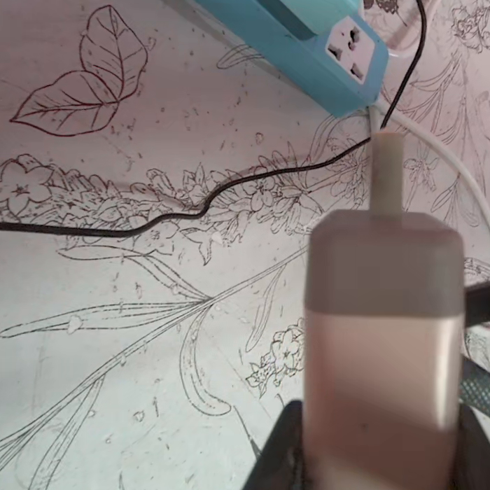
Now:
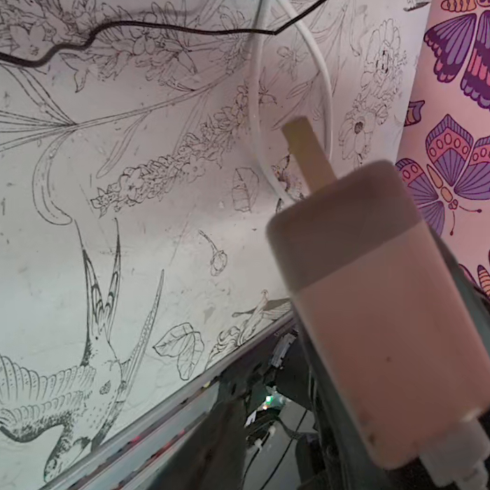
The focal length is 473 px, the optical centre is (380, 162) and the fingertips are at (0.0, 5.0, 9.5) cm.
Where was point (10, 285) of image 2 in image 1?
out of view
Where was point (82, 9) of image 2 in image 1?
[193, 182]
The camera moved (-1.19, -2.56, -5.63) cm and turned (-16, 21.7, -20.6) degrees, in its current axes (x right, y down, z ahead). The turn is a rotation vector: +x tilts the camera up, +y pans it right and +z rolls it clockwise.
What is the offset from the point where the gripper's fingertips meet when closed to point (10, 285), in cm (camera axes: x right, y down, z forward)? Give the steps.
In image 1: out of view, so can't triangulate
Estimated depth ≈ 23.5 cm
Right of the camera ≈ -18.4 cm
Down from the camera ≈ 5.7 cm
Offset = (right, down, depth) - fingertips = (-18.4, 5.7, 23.5) - (0.0, 5.0, 9.5) = (-18.4, 0.7, 14.0) cm
If I closed now, would that point be between the fingertips? no
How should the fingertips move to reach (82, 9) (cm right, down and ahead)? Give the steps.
In image 1: (193, 182)
Lens distortion: small
With the camera's turn undone = (193, 182) rotated by (16, -21.7, 20.6) degrees = (-47, -97)
Disparity in x = -47 - 82 = -129 px
Pixels from centre = -47 - 380 = -427 px
Depth = (focal length × move right - pixels from centre × move ahead) / disparity = (473 × (-1.19) - (-427) × (-5.63)) / (-129) = (-562.87 - 2404.01) / (-129) = -2966.88 / (-129) = 23.0 cm
Right of the camera ≈ -14.5 cm
Down from the camera ≈ -7.0 cm
Offset = (right, down, depth) - fingertips = (-14.5, -7.0, 23.0) - (0.0, 5.0, 9.5) = (-14.5, -12.0, 13.5) cm
If I closed now, would that point be between the fingertips? no
